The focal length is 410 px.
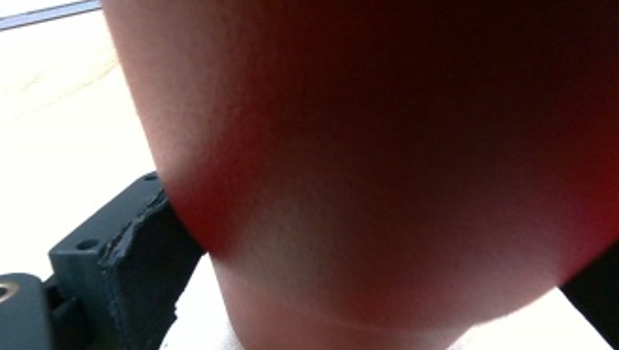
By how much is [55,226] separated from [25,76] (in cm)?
9.5

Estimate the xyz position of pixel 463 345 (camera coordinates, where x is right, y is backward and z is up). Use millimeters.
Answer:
(54, -137, -60)

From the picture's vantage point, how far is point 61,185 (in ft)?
0.537

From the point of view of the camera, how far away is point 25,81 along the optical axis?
0.203 metres

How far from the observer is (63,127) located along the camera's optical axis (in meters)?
0.185

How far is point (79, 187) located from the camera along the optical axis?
16.4 centimetres

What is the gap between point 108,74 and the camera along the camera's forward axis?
21.3cm

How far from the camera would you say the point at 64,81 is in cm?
20.5

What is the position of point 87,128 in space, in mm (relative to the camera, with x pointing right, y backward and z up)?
(-96, -186, 20)

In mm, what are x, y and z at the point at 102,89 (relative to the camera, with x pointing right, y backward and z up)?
(-98, -205, 40)

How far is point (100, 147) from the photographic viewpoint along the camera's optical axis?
0.179 m

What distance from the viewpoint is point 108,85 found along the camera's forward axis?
0.678ft

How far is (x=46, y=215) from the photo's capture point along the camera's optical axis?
0.507 ft

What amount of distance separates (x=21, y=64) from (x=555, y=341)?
0.265 metres

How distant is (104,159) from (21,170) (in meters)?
0.029
